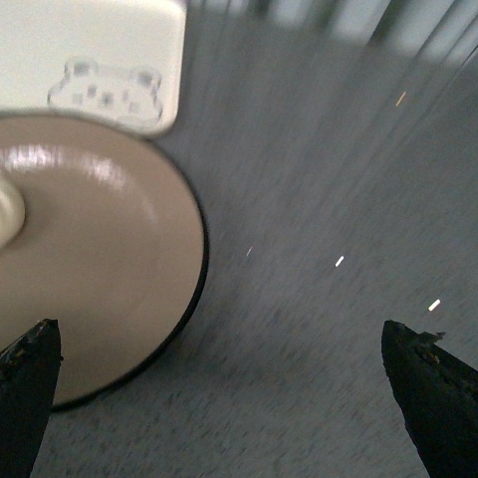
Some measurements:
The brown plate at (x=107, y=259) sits 0.275 m from the camera.
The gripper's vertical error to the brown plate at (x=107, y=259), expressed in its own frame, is 0.077 m down.
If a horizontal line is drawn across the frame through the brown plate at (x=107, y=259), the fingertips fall below it.
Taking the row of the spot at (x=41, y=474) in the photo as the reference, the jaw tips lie above it.
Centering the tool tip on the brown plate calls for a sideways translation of 0.060 m left.
